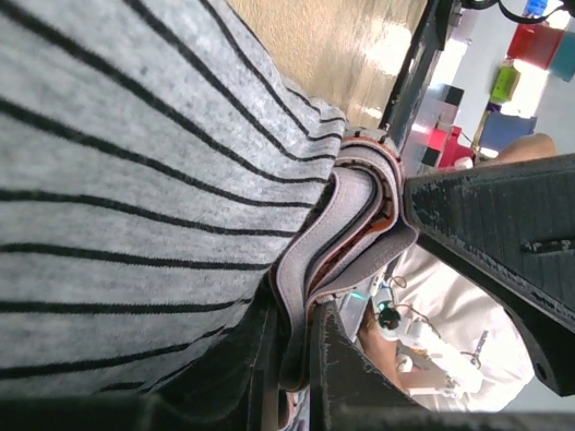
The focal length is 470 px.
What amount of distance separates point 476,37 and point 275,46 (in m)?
2.592

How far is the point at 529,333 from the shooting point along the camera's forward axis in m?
0.183

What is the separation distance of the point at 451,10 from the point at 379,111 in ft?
0.355

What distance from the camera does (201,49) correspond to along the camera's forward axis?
7.1cm

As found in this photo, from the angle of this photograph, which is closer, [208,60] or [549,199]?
[208,60]

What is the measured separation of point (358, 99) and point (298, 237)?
0.107 meters

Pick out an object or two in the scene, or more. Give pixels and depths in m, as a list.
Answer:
- striped cloth [49, 180]: 0.055 m

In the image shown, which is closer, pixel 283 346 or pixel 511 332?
pixel 283 346

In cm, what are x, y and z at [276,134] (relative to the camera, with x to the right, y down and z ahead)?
(-0.2, -1.6, 9.7)

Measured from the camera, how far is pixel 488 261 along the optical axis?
0.405 feet

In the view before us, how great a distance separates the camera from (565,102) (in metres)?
2.434

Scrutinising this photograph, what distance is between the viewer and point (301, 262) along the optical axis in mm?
126

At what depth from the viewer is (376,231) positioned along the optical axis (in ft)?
0.424

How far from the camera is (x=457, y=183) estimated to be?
0.403 feet

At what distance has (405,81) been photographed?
0.310 meters

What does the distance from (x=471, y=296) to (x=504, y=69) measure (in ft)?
5.573

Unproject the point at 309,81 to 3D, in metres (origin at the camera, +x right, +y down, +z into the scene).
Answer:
(0.007, -0.039, 0.137)

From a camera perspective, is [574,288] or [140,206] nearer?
[140,206]
